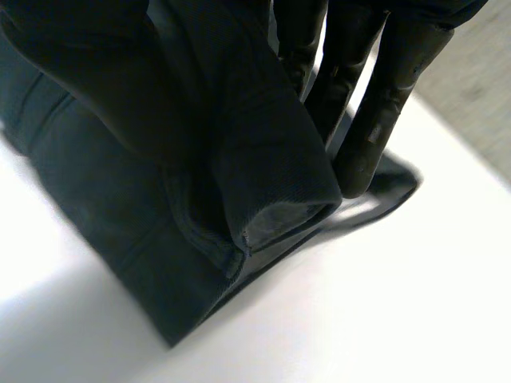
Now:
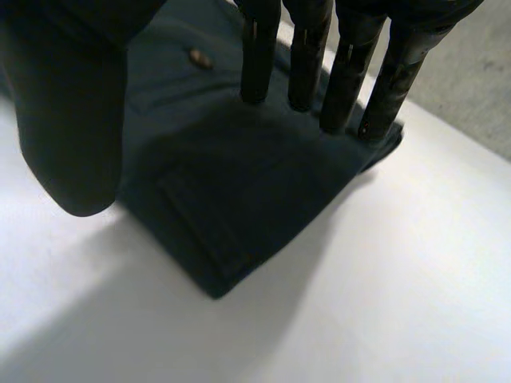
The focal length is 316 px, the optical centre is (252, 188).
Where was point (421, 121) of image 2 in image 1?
[503, 199]
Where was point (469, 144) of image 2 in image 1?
out of view
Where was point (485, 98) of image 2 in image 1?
out of view
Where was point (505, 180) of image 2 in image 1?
out of view
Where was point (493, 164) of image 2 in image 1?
out of view
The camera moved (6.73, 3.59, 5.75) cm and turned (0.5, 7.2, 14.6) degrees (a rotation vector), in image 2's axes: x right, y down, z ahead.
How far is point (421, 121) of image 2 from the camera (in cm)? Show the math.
Match in image 1: (503, 199)
Lens distortion: small
Corrected for the turn = (503, 199) rotated by (-0.5, -7.2, -14.6) degrees = (440, 147)
Shift in y = 147 - 121 = 26 px
Pixels from centre = 147 - 188 = -41 px
Depth = (focal length * move down - pixels from centre * move ahead) / shift = (316 * 3.59 - (-41) * 5.75) / 26 = (1134.44 - (-235.75)) / 26 = 1370.19 / 26 = 52.7 cm
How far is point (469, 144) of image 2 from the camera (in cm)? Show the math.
Match in image 1: out of view, so can't triangulate
Depth by eye ≈ 52.9 cm
